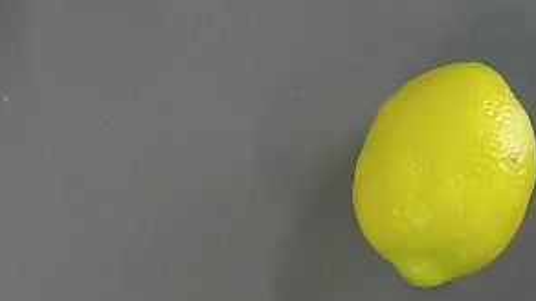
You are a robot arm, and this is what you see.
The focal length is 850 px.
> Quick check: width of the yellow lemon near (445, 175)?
About 0.079 m
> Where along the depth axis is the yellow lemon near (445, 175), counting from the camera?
About 0.310 m
